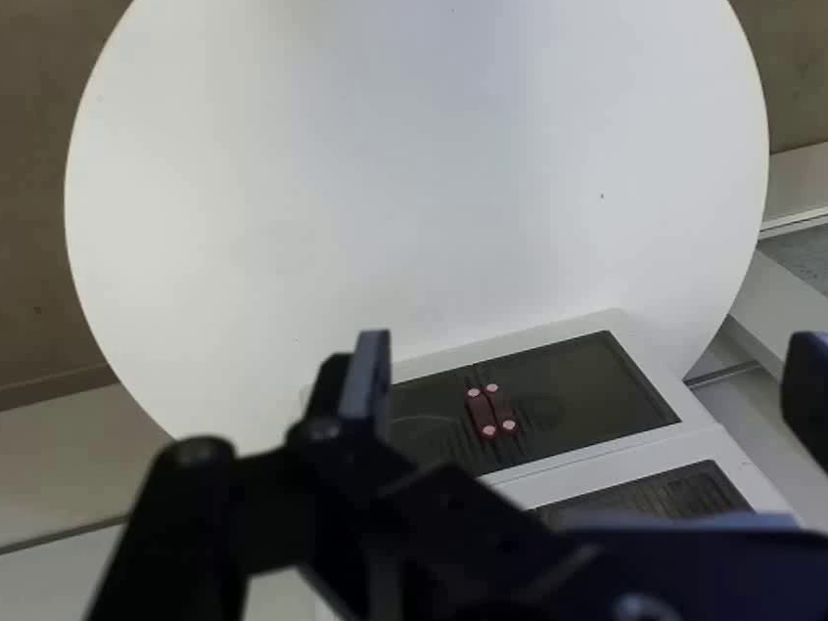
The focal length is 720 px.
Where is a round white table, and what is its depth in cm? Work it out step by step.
Pixel: (409, 137)
Edge pixels: (66, 216), (761, 216)
Apparent span = 761 − 66 = 695 px
Actual span ≈ 90.7 cm
Depth = focal length × actual span ÷ apparent span = 720 × 90.7 ÷ 695 = 94.0 cm
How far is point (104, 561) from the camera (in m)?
1.248
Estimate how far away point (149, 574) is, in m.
0.083
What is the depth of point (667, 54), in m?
0.866
